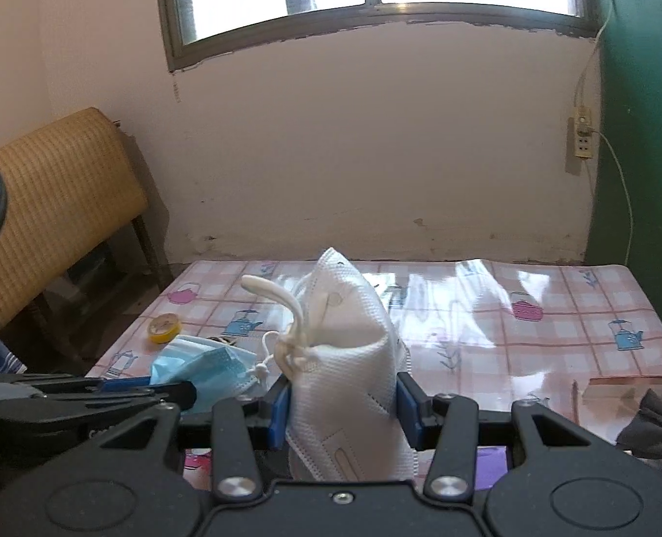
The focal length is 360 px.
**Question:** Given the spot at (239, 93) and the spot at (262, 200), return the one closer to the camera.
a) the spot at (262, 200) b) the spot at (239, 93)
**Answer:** b) the spot at (239, 93)

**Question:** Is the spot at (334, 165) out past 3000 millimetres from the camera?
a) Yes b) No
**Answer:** b) No

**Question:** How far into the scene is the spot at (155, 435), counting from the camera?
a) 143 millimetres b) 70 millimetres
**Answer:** b) 70 millimetres

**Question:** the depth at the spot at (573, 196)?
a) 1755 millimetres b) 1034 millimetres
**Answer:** b) 1034 millimetres

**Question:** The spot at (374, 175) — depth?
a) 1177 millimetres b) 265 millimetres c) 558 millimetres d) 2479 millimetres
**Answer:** a) 1177 millimetres

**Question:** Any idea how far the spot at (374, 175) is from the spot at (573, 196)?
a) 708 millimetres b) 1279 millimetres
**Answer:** a) 708 millimetres

